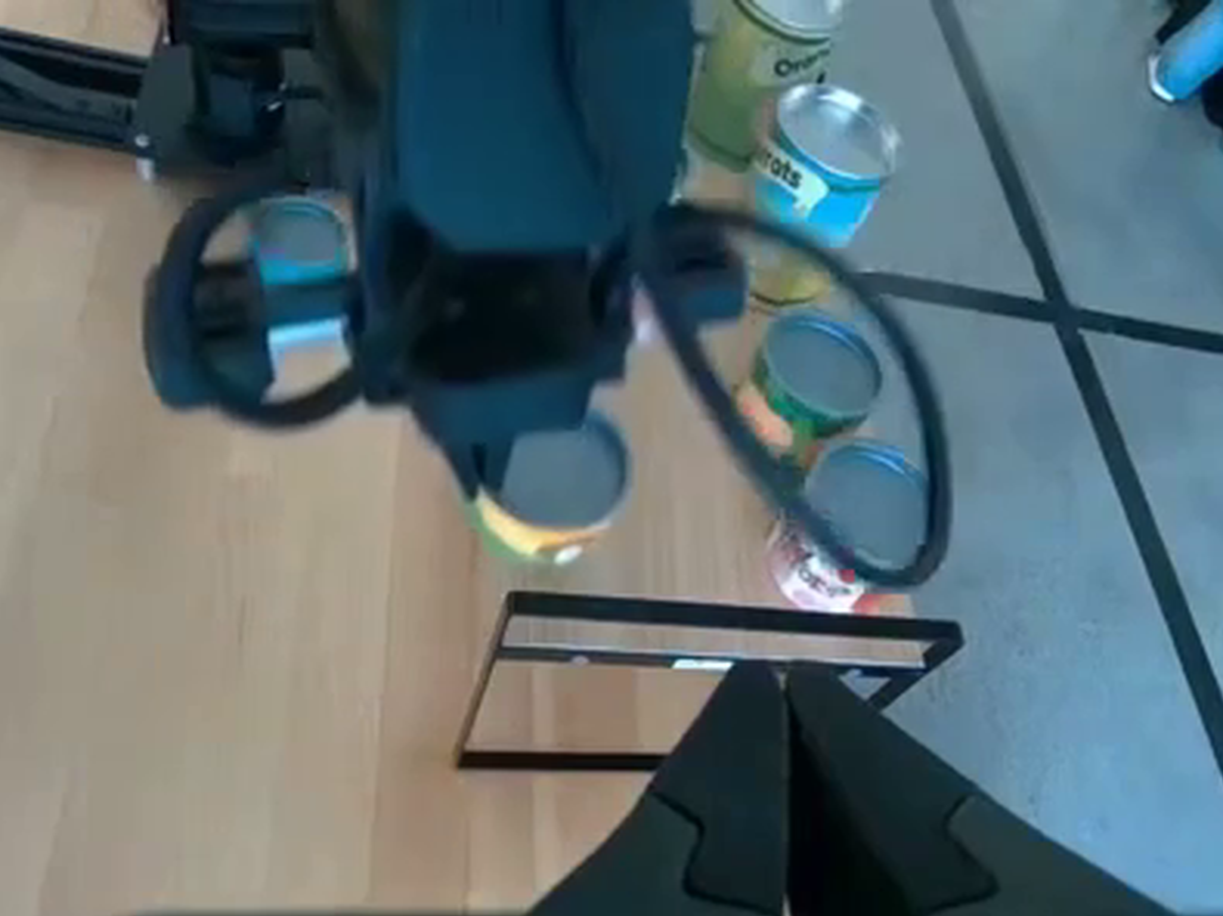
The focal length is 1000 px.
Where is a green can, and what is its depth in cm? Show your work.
Location: (809, 391)
Edges: (763, 340), (851, 428)
Size in the image = √((851 - 763)² + (428 - 340)²) = 124 px
Real size ≈ 5.8 cm
Distance from the camera = focal length × real size / size in the image = 1000 × 5.8 / 124 = 46.8 cm
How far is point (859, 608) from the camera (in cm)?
44.4
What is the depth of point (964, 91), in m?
2.776
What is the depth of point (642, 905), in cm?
5.8
